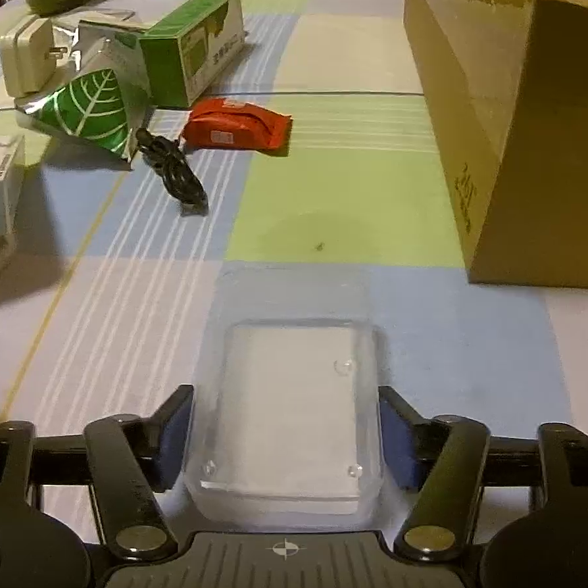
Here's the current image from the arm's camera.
the red packet longest dimension	6.2 cm
